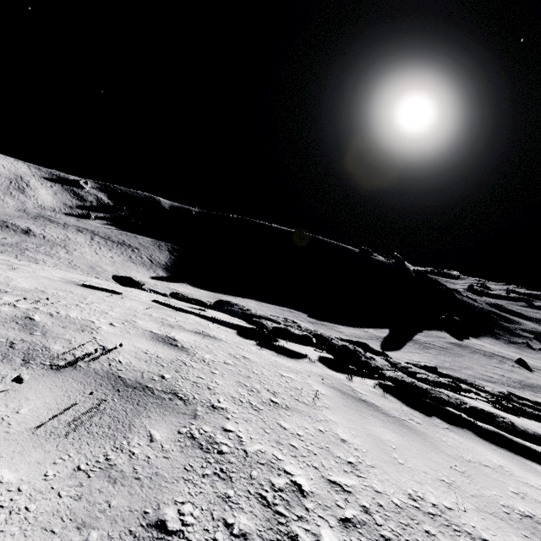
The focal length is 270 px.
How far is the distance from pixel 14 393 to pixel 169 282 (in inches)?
2484

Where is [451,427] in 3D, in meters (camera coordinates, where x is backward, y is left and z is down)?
(-3.45, -2.31, 2.00)

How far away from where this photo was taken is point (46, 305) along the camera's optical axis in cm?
291

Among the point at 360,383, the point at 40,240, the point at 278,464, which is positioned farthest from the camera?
the point at 40,240

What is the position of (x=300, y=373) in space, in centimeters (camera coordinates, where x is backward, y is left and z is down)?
(-357, -40, 136)

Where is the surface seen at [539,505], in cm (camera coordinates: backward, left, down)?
(-215, -214, 186)

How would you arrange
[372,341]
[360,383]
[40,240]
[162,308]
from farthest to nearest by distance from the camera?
[40,240] > [372,341] > [162,308] > [360,383]

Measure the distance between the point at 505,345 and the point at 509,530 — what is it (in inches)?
3631

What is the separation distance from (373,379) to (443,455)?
234 centimetres

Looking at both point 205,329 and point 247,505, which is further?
point 205,329

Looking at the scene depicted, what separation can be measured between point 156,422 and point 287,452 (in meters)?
0.86

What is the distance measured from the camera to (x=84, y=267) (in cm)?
4497

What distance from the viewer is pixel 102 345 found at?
240cm

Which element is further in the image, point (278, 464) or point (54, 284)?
point (54, 284)

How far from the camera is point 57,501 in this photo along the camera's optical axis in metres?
1.04

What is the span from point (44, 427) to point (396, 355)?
46412 mm

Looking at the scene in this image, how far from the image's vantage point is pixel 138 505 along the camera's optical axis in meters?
1.13

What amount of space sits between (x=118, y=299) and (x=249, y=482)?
4.61m

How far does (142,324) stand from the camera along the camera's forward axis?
3.48 metres

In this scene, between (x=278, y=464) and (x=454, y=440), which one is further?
(x=454, y=440)

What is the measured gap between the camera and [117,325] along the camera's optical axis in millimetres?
2998

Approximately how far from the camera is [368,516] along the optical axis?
4.81 feet

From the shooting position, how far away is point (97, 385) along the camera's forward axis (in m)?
1.82
